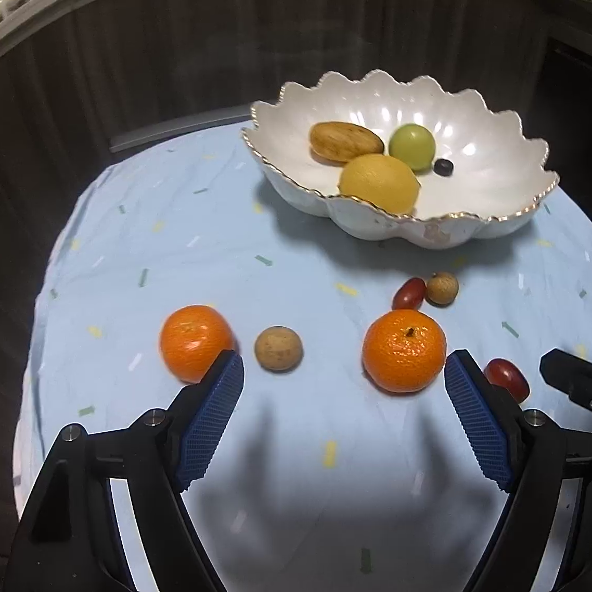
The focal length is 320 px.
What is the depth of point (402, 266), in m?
0.235
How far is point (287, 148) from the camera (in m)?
0.291
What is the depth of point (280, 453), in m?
0.147
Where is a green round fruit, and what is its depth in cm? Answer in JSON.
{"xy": [412, 144], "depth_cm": 28.1}
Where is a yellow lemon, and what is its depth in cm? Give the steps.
Pixel: (386, 182)
Edges: (344, 166), (417, 195)
Apparent size = sqrt((417 - 344)**2 + (195 - 166)**2) = 79 px
True size ~ 5.7 cm
Depth = focal length * true size / apparent size = 320 * 5.7 / 79 = 23.1 cm
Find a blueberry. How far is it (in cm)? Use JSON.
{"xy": [444, 168], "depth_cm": 29.8}
